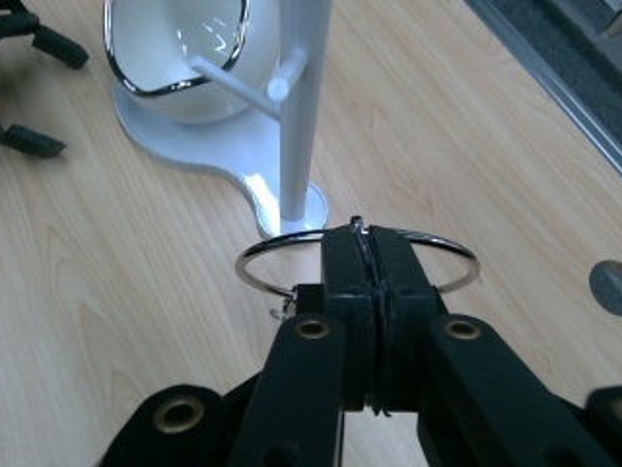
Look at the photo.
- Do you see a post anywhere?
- yes
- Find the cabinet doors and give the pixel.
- not in the image
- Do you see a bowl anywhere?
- yes
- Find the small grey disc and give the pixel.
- x=617, y=288
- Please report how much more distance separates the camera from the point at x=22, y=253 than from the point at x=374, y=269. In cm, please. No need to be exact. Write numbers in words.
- twenty-four centimetres
